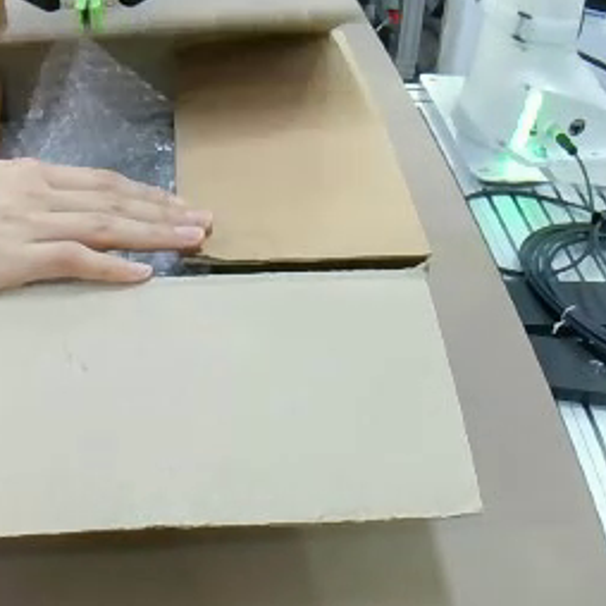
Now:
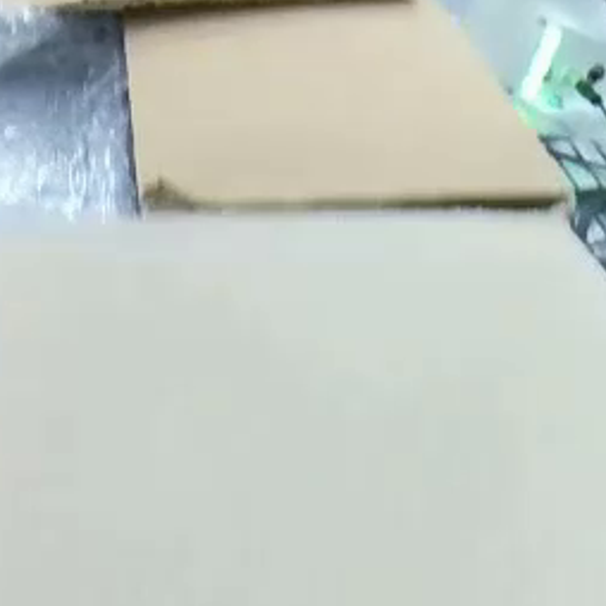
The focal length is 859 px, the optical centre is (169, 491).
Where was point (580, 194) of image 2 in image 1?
[553, 229]
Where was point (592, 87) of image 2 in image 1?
[571, 138]
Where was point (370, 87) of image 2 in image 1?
[326, 183]
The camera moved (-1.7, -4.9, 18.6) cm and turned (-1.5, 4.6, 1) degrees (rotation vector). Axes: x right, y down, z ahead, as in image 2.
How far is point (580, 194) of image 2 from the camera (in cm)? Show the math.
In image 1: (553, 229)
Lens distortion: too large to triangulate
Depth by eye ≈ 61.9 cm
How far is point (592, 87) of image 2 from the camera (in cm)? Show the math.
In image 1: (571, 138)
Lens distortion: too large to triangulate
Depth by eye ≈ 67.6 cm
